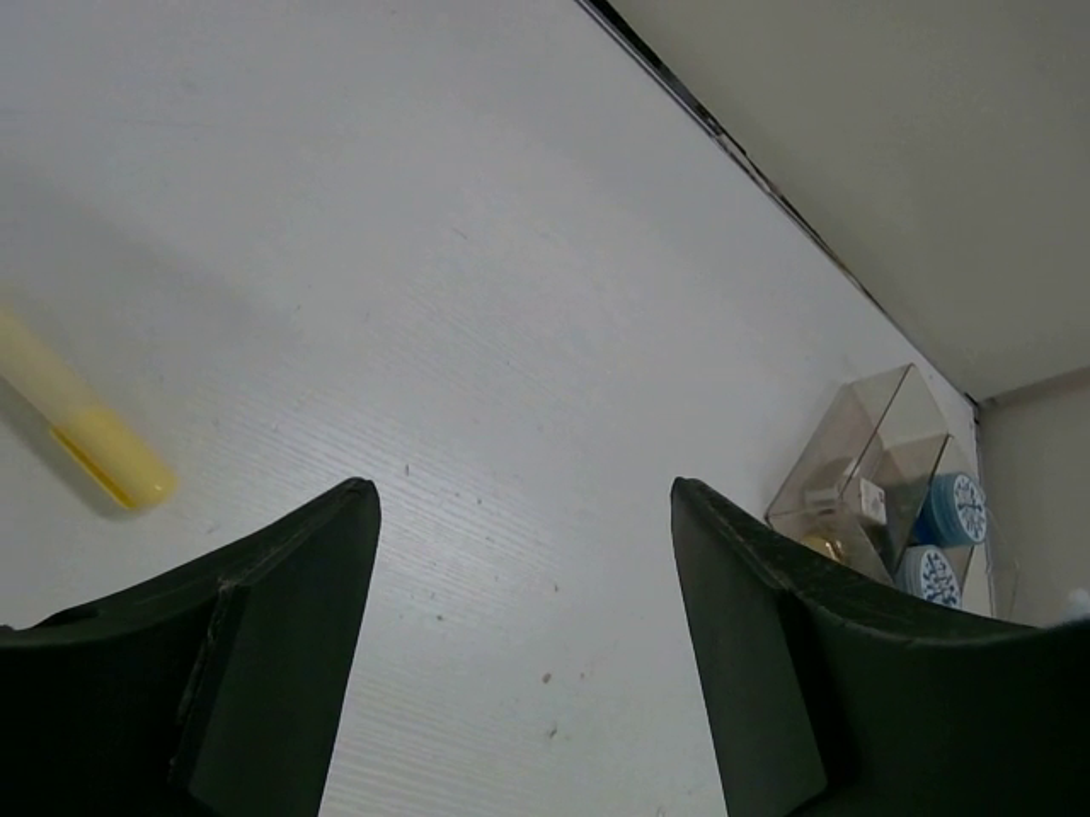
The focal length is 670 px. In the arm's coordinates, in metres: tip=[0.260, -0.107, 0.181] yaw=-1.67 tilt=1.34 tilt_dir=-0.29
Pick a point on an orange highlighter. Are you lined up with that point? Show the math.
Orange highlighter: pixel (120, 460)
Where the gripper would land if lowered vertically: (278, 580)
Offset right in the picture ≈ -0.067 m
Offset up in the picture ≈ 0.036 m
Picture right, in the arm's axes = (cos(yaw), sin(yaw)) = (cos(-1.67), sin(-1.67)) = (-0.099, -0.995)
Picture up, in the arm's axes = (-sin(yaw), cos(yaw)) = (0.995, -0.099)
Move = offset right × picture right + offset up × picture up = -0.067 × (-0.099, -0.995) + 0.036 × (0.995, -0.099) = (0.042, 0.063) m
Target = tip + move = (0.260, -0.107) + (0.042, 0.063) = (0.302, -0.044) m
Length of the move = √(0.042² + 0.063²) = 0.076 m
Lined up (within 0.02 m)? 0.076 ≥ 0.02, so no
